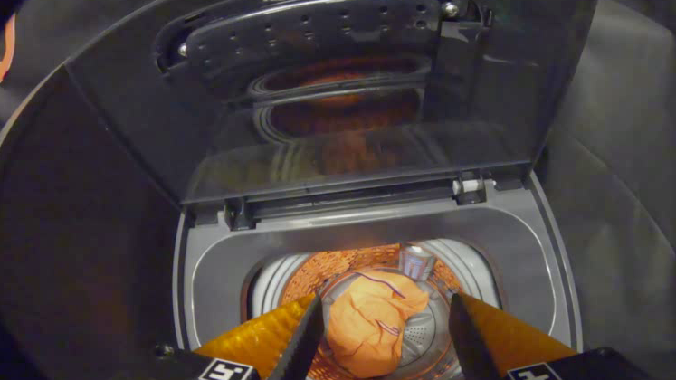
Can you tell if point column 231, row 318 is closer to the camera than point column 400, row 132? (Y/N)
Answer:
N
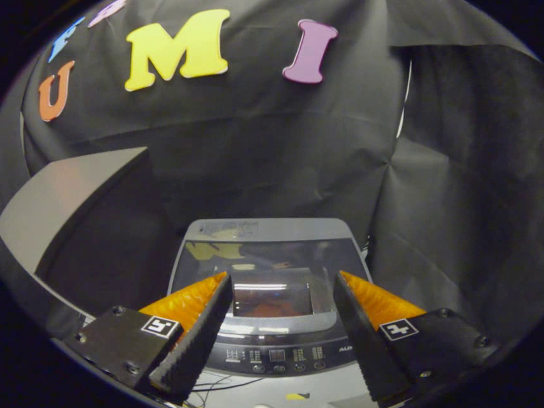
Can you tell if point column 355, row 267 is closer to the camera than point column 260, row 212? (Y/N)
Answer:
Y
